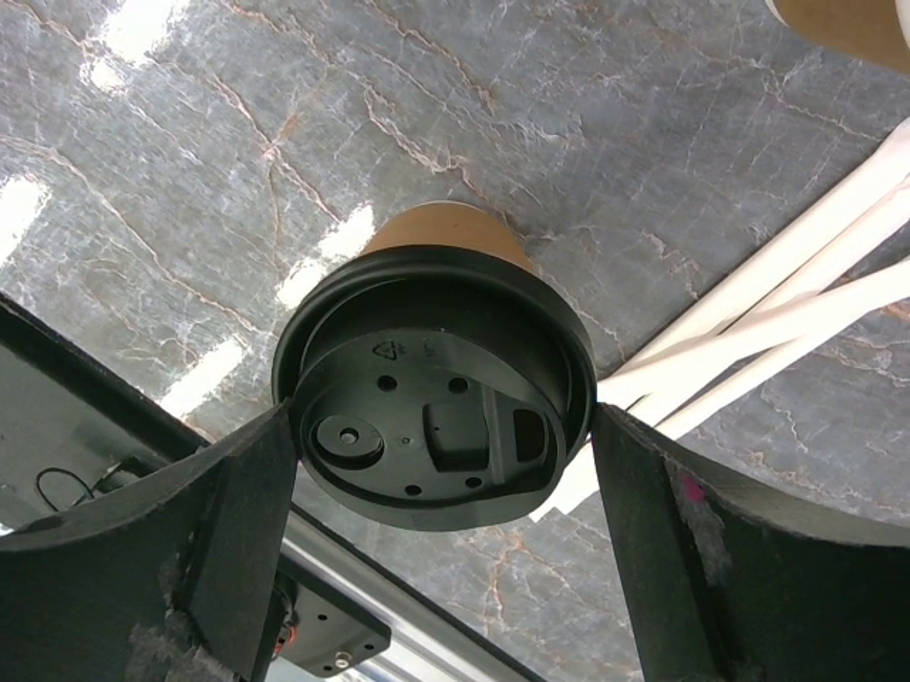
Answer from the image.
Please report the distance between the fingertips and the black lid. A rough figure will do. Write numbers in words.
one inch

